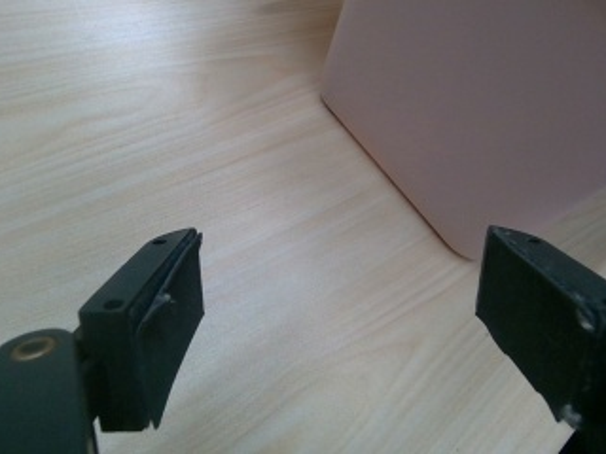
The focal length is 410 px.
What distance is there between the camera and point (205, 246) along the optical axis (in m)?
0.177

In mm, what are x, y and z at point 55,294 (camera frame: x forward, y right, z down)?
(151, -92, 25)

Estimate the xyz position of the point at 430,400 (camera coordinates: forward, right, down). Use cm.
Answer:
(17.0, 5.3, 7.2)

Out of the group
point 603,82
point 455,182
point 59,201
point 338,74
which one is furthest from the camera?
point 338,74

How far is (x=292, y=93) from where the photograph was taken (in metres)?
0.243

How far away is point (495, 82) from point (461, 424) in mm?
139

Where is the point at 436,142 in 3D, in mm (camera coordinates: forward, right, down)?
(194, 63, -40)

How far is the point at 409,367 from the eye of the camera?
0.174m

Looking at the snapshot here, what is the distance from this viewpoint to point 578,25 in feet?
0.436

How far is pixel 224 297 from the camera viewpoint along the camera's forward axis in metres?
0.168

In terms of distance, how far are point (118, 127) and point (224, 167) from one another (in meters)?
0.054

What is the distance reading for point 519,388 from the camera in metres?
0.184

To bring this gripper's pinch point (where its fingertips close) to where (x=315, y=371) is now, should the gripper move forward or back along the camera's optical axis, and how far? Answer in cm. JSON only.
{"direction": "forward", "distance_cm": 5.0}

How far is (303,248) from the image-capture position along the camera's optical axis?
0.624 feet

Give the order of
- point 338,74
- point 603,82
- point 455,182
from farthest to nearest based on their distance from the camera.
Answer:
point 338,74 → point 455,182 → point 603,82

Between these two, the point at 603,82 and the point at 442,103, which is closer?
the point at 603,82

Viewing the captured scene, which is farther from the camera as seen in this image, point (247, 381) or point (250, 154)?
point (250, 154)

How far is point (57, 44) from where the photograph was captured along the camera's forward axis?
21.3cm

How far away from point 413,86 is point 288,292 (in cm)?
11.1

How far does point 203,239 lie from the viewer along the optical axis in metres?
0.179

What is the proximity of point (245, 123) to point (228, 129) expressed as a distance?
11 millimetres

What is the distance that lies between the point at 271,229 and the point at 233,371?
2.59 inches

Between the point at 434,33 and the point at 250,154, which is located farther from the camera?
the point at 250,154

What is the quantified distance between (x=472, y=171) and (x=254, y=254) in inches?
4.14

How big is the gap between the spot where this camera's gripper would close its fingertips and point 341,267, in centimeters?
7.9

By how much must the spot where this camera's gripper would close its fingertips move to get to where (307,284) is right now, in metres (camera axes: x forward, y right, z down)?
(0.069, -0.008, 0.019)

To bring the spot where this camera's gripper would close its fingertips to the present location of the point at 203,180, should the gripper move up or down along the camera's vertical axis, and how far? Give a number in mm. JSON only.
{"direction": "up", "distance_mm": 28}
